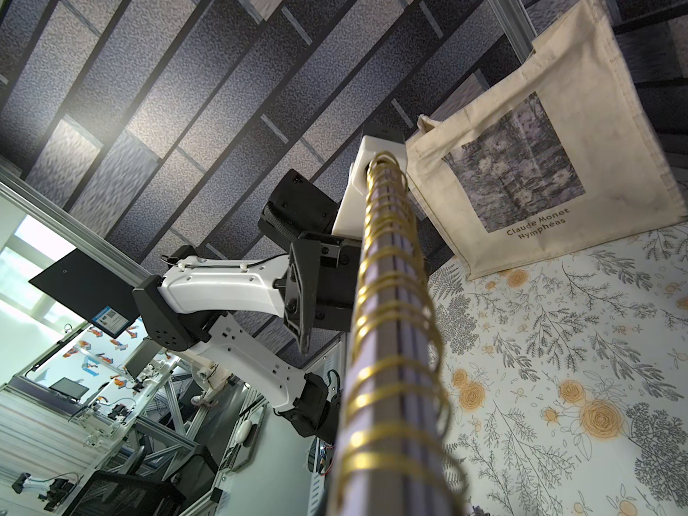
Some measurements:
Euclidean distance to the floral table covering located at (623, 374) from fingertips ... 38.5 cm
